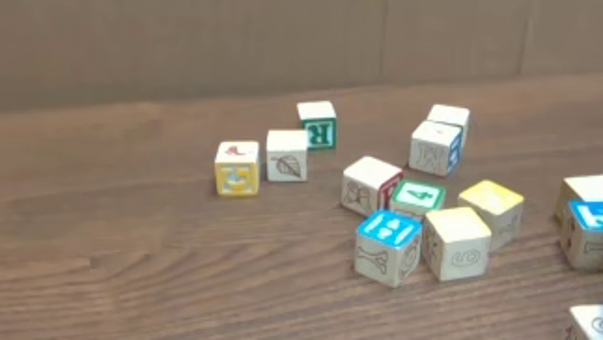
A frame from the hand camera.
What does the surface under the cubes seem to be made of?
Wood, or a wood-look material.
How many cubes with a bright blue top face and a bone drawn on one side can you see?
One.
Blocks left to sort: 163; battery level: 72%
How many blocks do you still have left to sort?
I still have 163 blocks left to sort.
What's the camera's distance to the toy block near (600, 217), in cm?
37.3 centimetres
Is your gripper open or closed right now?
Can't tell; it's not in view.
